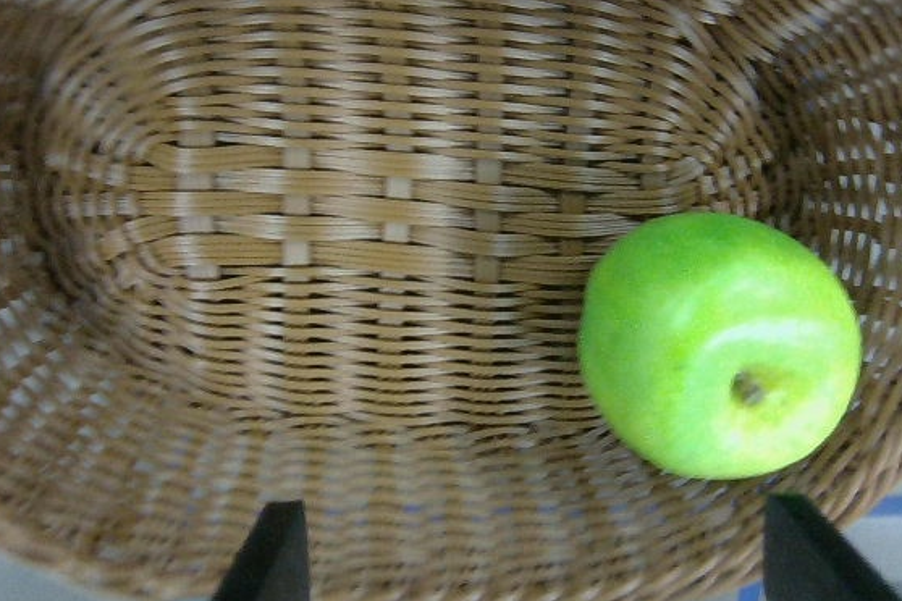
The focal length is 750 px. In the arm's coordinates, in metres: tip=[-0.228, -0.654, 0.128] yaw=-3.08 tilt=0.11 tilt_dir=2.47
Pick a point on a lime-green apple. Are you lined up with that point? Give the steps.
Lime-green apple: at (721, 343)
Where the gripper would land: (479, 338)
Gap right in the picture ≈ 0.062 m
Gap up in the picture ≈ 0.018 m
Picture right, in the arm's axes = (cos(yaw), sin(yaw)) = (cos(-3.08), sin(-3.08)) = (-0.998, -0.062)
Picture up, in the arm's axes = (-sin(yaw), cos(yaw)) = (0.062, -0.998)
Move = gap right * picture right + gap up * picture up = 0.062 * (-0.998, -0.062) + 0.018 * (0.062, -0.998) = (-0.061, -0.022) m
New position = tip + move = (-0.228, -0.654) + (-0.061, -0.022) = (-0.289, -0.676) m
Length of the move = sqrt((-0.061)^2 + (-0.022)^2) = 0.065 m
Lined up (within 0.02 m)? 0.065 >= 0.02, so no
